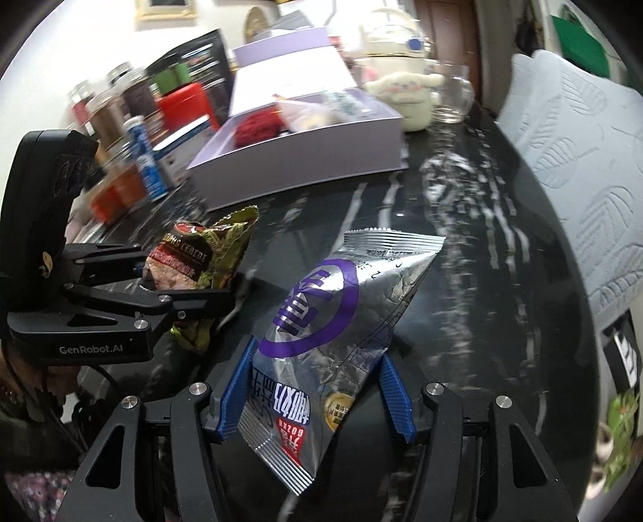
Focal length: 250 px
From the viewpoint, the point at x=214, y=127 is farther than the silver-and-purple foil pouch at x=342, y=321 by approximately 31.1 centimetres.
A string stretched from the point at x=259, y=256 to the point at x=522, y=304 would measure 19.4 centimetres.
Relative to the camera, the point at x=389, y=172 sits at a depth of 23.1 centimetres.
